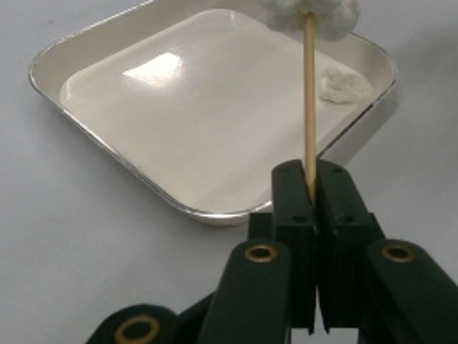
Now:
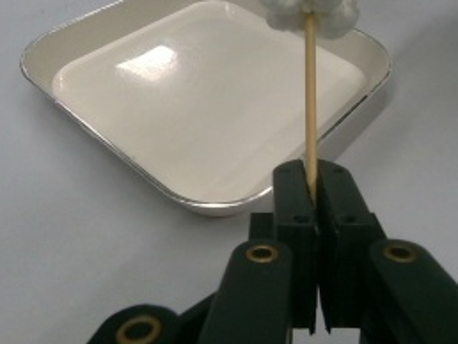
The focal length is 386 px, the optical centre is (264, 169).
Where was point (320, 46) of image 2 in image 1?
[320, 51]
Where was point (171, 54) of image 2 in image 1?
[176, 62]
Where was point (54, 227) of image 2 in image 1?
[59, 237]
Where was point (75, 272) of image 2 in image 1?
[80, 281]
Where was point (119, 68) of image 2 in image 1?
[126, 77]
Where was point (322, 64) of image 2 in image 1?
[323, 69]
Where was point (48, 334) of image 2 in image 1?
[53, 343]
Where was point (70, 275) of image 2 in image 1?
[75, 285]
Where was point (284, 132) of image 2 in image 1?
[289, 140]
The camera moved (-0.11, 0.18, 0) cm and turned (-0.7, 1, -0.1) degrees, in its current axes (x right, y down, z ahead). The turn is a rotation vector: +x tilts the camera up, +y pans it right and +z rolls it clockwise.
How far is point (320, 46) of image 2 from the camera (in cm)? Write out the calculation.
In image 1: (320, 51)
Lens distortion: small
Without the rotation = (320, 51) rotated by (0.7, -1, 0.1) degrees = (314, 46)
Parallax in x = 314 - 320 = -6 px, too small to triangulate
Depth by eye ≈ 23.7 cm
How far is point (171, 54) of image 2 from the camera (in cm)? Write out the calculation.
In image 1: (176, 62)
Lens distortion: small
Without the rotation = (176, 62) rotated by (0.7, -1, 0.1) degrees = (169, 56)
Parallax in x = 169 - 171 = -2 px, too small to triangulate
Depth by eye ≈ 22.3 cm
